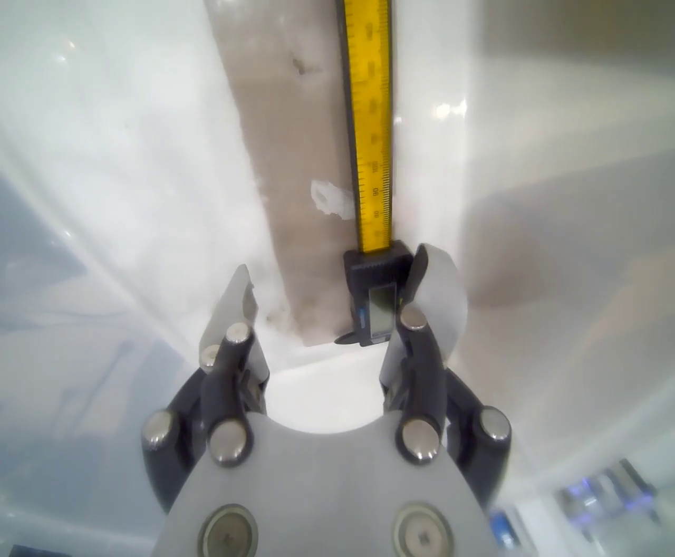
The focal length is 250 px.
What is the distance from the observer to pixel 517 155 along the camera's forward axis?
0.356ft

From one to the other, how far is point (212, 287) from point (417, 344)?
10.6 centimetres

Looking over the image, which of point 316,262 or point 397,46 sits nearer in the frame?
point 397,46

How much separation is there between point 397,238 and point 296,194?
0.055m

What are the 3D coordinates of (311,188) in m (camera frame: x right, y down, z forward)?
(-0.009, -0.034, 0.106)

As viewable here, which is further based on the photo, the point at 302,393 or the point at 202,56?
the point at 302,393

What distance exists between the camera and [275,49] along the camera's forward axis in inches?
3.02

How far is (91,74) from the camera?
74 mm

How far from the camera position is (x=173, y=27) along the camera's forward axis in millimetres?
70

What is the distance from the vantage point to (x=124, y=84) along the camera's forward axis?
7.7cm

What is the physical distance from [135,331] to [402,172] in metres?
0.167

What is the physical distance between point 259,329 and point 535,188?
169 mm

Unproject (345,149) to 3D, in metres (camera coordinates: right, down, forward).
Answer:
(0.005, -0.046, 0.097)

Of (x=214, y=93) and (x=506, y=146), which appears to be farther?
(x=506, y=146)

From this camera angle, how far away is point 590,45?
0.271 feet

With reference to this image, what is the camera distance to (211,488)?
5.0 cm

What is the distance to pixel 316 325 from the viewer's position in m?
0.160

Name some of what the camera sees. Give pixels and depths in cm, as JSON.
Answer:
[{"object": "yellow scale", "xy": [374, 132], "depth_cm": 8.8}]
